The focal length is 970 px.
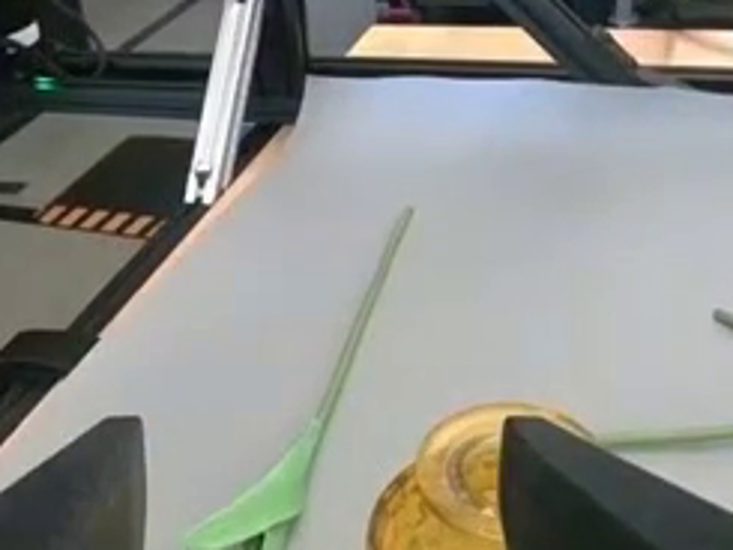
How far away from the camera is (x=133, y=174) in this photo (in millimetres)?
2415

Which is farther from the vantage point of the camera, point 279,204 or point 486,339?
point 279,204

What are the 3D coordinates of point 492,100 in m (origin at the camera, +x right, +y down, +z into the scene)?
(0.078, -0.112, 0.636)

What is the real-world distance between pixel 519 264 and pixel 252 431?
164 mm

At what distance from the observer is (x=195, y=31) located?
3153 millimetres

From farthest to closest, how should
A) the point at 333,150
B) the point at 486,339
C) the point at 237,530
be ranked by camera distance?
1. the point at 333,150
2. the point at 486,339
3. the point at 237,530

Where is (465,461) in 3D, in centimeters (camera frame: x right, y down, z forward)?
(2.3, 4.6, 24.1)

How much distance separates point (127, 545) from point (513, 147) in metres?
0.515

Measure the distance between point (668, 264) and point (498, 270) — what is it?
3.05 inches

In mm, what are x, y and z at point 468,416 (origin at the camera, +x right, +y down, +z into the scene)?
(25, 36, 252)

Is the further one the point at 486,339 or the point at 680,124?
the point at 680,124

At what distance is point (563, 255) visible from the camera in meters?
0.488

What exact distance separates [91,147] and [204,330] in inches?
89.39

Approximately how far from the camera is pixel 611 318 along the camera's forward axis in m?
0.446

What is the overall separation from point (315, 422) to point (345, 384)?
3.2 cm

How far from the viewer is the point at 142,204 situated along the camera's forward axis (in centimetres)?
227.8

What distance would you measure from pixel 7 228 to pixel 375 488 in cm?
206.2

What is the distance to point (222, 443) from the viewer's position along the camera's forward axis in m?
0.391

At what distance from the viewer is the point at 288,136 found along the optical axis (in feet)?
2.054

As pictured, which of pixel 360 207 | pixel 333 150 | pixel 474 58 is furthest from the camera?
pixel 474 58

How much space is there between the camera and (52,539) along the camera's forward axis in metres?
0.070

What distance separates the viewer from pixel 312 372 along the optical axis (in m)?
0.427
